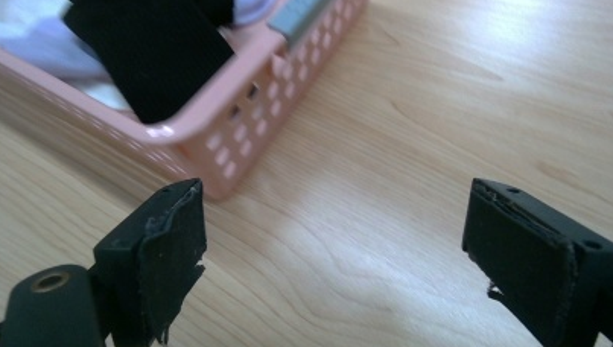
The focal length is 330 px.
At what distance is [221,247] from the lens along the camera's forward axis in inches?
7.09

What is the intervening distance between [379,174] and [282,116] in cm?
6.8

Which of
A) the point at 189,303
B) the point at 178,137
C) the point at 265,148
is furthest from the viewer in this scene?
the point at 265,148

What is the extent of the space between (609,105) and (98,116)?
0.28m

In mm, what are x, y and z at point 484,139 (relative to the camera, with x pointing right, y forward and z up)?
(107, 199, 21)

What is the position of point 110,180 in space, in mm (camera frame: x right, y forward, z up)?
(-121, 202, -4)

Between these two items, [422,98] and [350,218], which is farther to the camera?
[422,98]

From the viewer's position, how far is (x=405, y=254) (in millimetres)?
173

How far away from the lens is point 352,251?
0.17m

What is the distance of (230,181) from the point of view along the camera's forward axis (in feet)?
0.59

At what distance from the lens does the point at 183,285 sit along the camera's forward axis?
0.264 feet

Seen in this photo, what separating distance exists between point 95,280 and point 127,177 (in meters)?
0.16

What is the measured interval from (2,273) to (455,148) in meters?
0.27

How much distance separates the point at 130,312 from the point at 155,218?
0.065 feet

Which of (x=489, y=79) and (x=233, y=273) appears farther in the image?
(x=489, y=79)

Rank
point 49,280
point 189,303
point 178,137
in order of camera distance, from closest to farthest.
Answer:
point 49,280, point 178,137, point 189,303

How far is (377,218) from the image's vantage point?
0.597 ft

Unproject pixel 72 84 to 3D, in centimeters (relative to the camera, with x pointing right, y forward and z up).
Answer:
(-15.6, 21.8, 5.9)

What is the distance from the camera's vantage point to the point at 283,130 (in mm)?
210

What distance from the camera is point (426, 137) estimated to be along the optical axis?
0.20 m

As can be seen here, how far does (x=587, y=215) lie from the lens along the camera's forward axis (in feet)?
0.58

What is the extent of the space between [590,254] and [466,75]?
187mm

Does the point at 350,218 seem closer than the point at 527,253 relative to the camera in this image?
No
